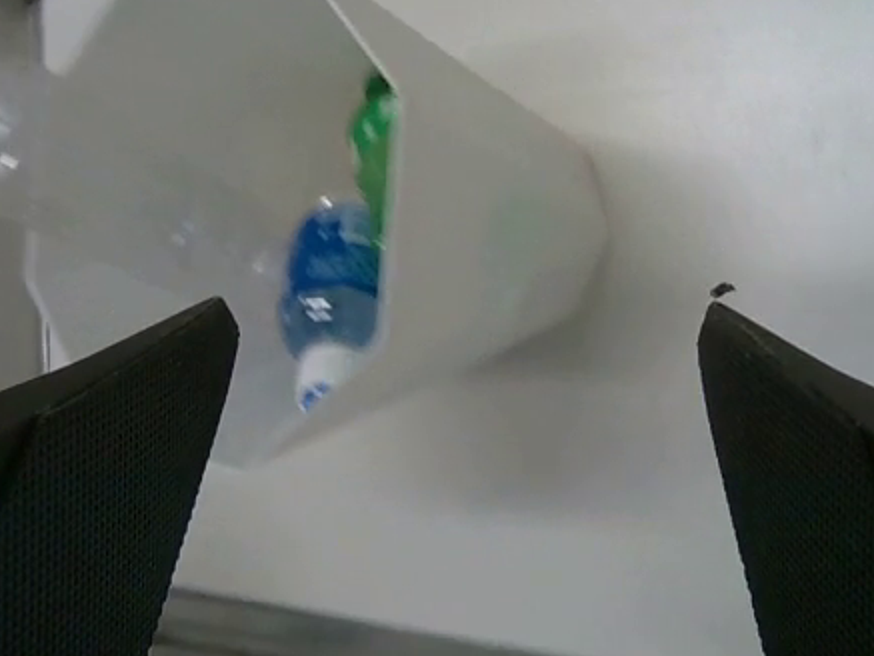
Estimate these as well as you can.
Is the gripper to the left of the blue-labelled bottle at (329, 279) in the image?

No.

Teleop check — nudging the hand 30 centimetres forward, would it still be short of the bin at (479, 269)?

No.

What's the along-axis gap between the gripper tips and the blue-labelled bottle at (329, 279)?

141 millimetres.

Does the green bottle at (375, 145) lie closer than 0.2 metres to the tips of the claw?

No.

